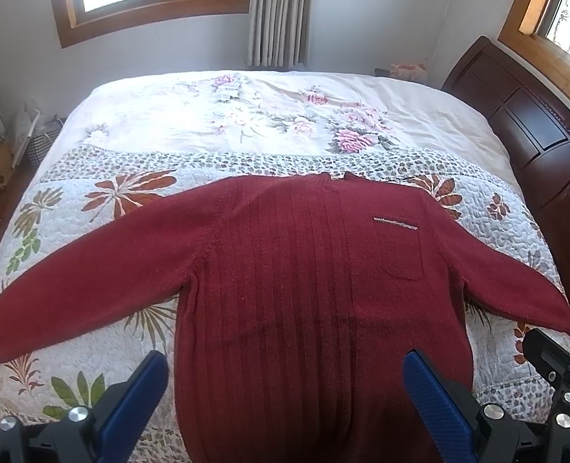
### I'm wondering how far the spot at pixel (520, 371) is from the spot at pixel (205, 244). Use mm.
Looks like 648 millimeters.

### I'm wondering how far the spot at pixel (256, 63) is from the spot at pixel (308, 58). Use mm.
Looks like 352 millimeters.

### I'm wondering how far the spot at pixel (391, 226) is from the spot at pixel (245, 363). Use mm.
Looks like 314 millimeters.

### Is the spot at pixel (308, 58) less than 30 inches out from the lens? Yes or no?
no

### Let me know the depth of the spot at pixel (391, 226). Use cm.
46.5 centimeters, roughly.

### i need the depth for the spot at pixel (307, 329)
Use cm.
Close to 35.2 centimeters.

